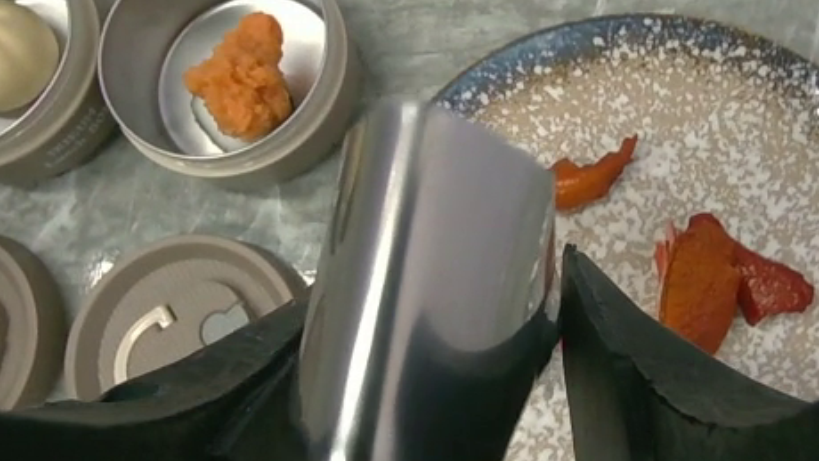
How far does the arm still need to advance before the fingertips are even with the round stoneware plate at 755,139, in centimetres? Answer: The gripper's remaining advance to be level with the round stoneware plate at 755,139 is 15.6cm.
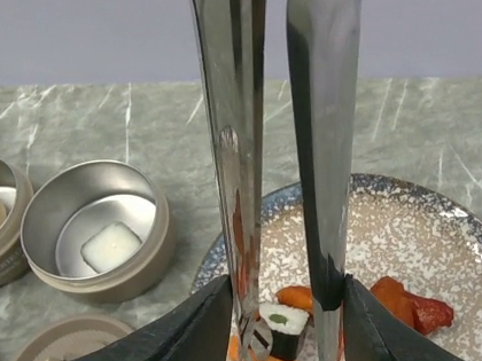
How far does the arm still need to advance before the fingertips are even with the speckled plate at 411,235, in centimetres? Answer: The gripper's remaining advance to be level with the speckled plate at 411,235 is 17.0cm.
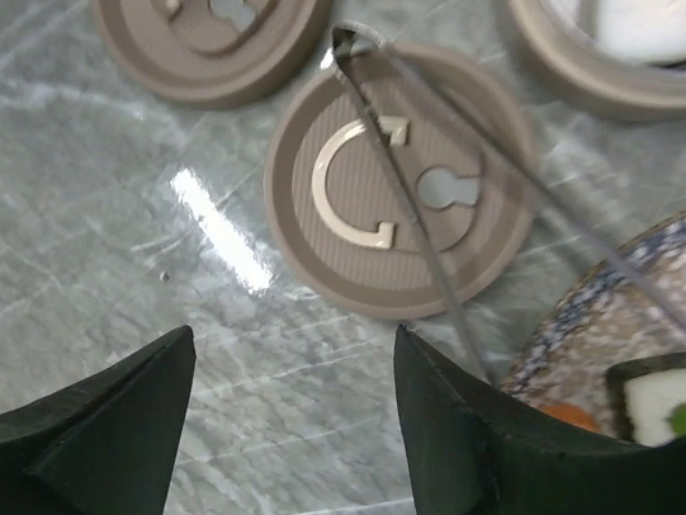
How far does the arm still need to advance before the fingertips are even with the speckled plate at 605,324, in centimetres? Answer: The gripper's remaining advance to be level with the speckled plate at 605,324 is 3.3cm.
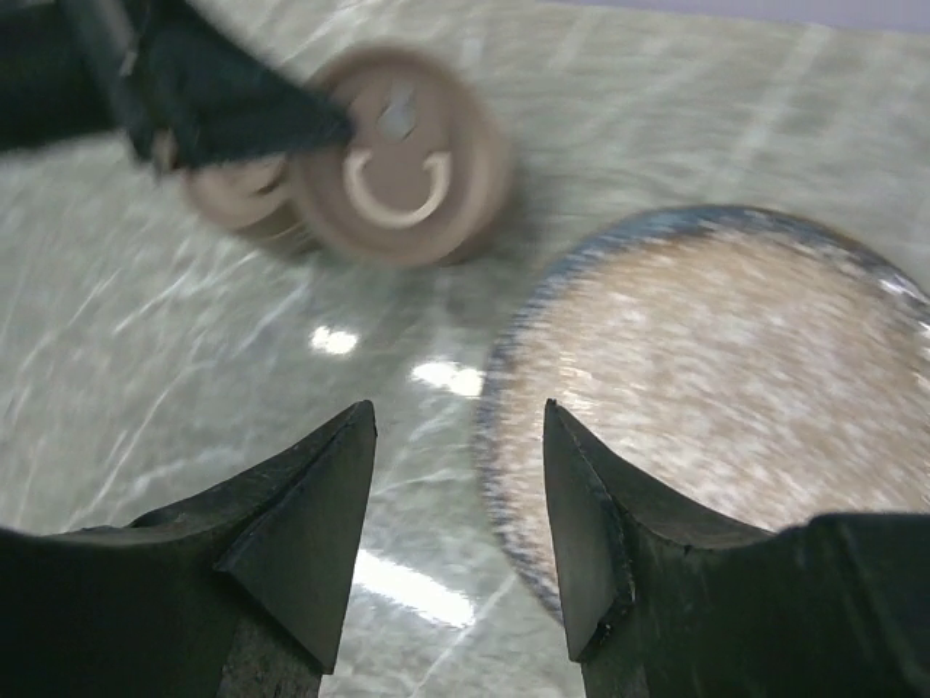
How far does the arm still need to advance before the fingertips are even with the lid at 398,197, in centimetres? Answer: The gripper's remaining advance to be level with the lid at 398,197 is 17.8cm.
